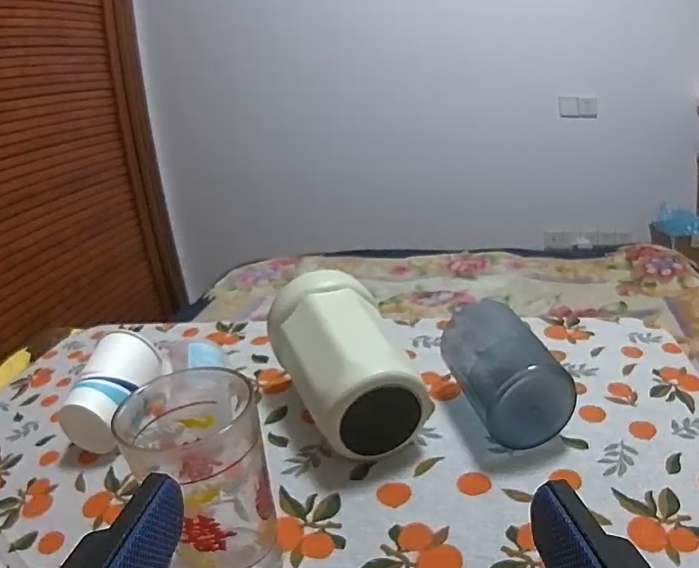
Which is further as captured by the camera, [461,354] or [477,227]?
[477,227]

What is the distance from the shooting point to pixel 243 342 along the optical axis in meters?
0.490

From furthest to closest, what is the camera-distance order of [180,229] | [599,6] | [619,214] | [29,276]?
[180,229] → [619,214] → [599,6] → [29,276]

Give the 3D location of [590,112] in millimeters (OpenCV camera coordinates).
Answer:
(1023, -763, 1912)

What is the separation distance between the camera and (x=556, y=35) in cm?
182.9

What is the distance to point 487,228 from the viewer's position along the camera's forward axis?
2.195 m

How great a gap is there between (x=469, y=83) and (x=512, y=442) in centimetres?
198.8

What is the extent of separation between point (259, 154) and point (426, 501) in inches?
85.92

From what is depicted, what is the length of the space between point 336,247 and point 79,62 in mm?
1498

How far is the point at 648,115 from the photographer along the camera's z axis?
1.850m

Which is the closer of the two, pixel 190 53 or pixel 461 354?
pixel 461 354

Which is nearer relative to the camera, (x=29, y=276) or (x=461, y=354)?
(x=461, y=354)

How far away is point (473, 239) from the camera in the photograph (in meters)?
2.226

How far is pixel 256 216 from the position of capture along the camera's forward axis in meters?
2.389

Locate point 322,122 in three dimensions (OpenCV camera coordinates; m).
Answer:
(-0.120, -0.720, 2.166)

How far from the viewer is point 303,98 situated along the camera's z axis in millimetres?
2141

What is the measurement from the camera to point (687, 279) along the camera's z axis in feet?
3.523

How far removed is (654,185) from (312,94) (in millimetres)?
1573

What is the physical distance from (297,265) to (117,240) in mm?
532

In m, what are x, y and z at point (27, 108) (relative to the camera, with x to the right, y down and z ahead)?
(-0.704, -0.408, 0.906)

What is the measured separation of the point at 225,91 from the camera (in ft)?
7.188

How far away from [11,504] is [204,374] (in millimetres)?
218

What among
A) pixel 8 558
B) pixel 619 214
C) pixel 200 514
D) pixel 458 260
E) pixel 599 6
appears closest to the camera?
pixel 200 514
